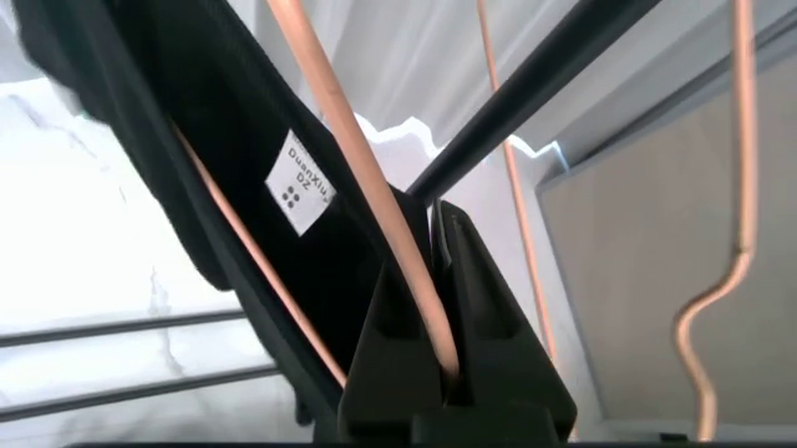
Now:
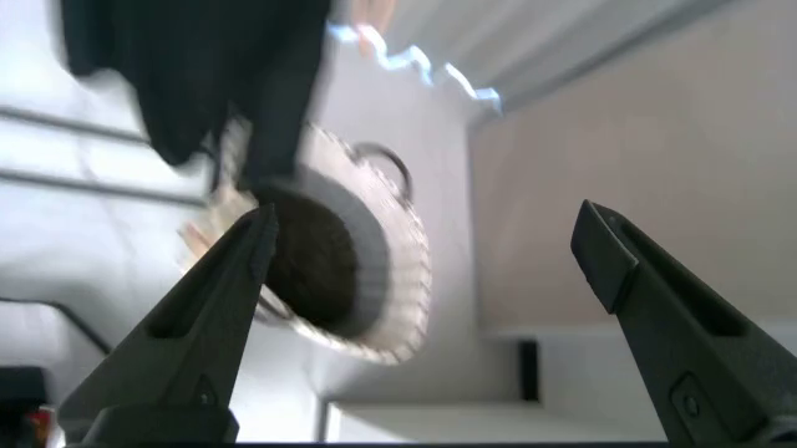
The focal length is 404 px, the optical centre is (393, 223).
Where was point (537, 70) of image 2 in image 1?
[607, 119]
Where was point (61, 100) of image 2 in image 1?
[144, 302]
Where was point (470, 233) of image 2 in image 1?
[570, 307]
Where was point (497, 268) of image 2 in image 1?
[615, 345]
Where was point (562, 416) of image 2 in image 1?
out of view
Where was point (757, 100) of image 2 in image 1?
out of view
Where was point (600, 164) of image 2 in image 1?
[721, 218]
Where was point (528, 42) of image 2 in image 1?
[595, 98]
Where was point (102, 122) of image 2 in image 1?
[181, 310]
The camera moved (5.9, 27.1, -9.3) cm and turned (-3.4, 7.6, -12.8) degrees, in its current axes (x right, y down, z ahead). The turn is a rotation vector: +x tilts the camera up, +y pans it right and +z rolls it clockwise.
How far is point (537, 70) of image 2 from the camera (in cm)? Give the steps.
Match in image 1: (607, 119)
Lens distortion: small
Corrected for the turn = (607, 119) rotated by (3.4, -7.6, 12.8) degrees = (564, 143)
Disparity in y = 143 − 70 = 73 px
Pixels from centre = 143 − 223 = -80 px
Depth = (focal length × move down − pixels from centre × move ahead) ÷ disparity = (404 × 27.1 − (-80) × (-9.3)) ÷ 73 = (10948.4 − 744) ÷ 73 = 10204.4 ÷ 73 = 139.8 cm
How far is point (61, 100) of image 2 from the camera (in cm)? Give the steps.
Match in image 1: (144, 302)
Lens distortion: small
Corrected for the turn = (144, 302) rotated by (3.4, -7.6, 12.8) degrees = (55, 216)
Disparity in y = 216 − 100 = 116 px
Pixels from centre = 216 − 223 = -7 px
Depth = (focal length × move down − pixels from centre × move ahead) ÷ disparity = (404 × 27.1 − (-7) × (-9.3)) ÷ 116 = (10948.4 − 65.1) ÷ 116 = 10883.3 ÷ 116 = 93.8 cm
